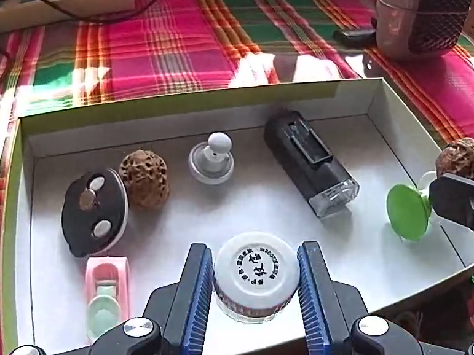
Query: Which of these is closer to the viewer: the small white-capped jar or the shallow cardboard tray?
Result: The small white-capped jar
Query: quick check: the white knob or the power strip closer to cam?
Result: The white knob
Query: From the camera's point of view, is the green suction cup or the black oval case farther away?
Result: The green suction cup
